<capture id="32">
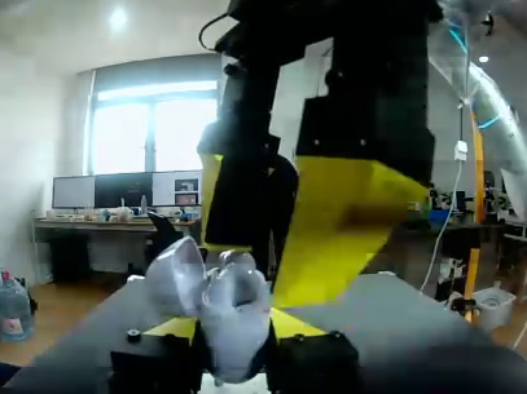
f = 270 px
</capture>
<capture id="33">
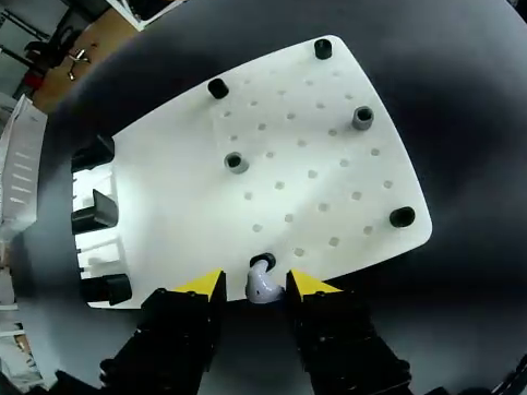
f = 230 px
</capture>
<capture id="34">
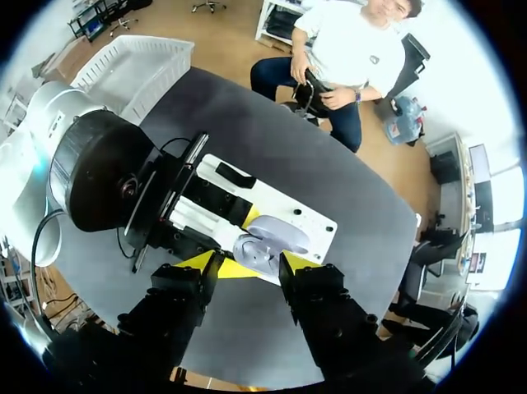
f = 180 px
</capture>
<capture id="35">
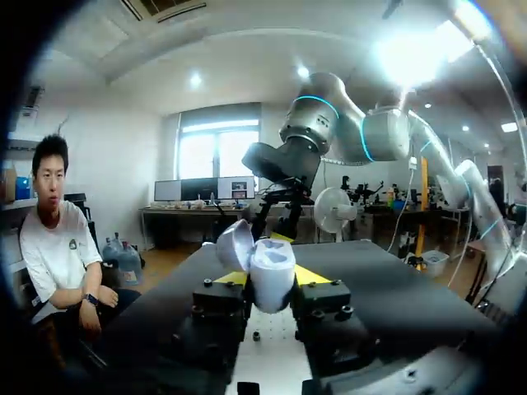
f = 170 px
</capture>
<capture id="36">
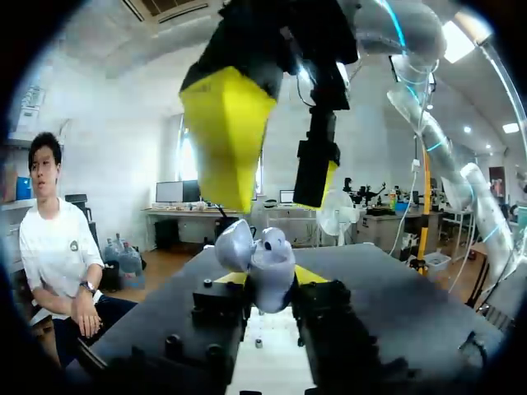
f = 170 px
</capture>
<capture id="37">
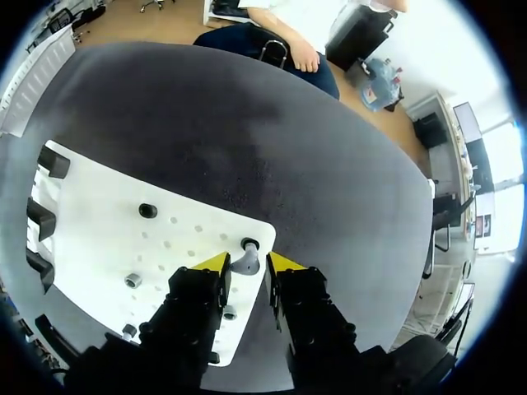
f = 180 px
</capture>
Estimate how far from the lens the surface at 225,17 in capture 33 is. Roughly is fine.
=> ~18 cm.
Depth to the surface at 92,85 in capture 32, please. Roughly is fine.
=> ~267 cm.
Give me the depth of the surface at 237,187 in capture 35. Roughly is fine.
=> ~250 cm.
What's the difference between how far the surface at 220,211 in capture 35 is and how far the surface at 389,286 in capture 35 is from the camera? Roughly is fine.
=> ~123 cm.
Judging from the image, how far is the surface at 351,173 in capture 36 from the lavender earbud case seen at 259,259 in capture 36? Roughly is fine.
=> ~301 cm.
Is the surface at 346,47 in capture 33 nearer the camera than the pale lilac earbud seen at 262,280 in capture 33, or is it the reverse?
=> The pale lilac earbud seen at 262,280 in capture 33.
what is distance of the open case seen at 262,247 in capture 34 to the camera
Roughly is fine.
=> ~12 cm.
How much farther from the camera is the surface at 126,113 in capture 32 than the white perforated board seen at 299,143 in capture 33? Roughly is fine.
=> 270 cm.
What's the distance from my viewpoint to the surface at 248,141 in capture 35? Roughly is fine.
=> ~292 cm.
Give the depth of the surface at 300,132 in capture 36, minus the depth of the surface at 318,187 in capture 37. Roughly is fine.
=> 262 cm.
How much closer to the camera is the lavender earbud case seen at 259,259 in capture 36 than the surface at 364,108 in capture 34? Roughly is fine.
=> 134 cm.
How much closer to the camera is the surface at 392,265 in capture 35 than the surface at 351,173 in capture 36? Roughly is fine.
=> 234 cm.
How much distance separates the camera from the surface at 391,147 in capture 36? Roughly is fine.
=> ~255 cm.
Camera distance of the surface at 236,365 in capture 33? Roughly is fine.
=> ~13 cm.
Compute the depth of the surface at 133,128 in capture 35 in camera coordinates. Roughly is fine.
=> ~192 cm.
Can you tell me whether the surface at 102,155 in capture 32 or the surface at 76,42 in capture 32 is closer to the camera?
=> The surface at 76,42 in capture 32.
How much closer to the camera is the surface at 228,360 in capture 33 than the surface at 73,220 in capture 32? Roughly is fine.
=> 194 cm.
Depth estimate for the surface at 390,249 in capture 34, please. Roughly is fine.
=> ~36 cm.
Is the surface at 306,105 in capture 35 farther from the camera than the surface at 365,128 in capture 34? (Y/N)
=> N.
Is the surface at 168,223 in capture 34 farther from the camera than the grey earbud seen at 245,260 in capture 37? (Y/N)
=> Y.
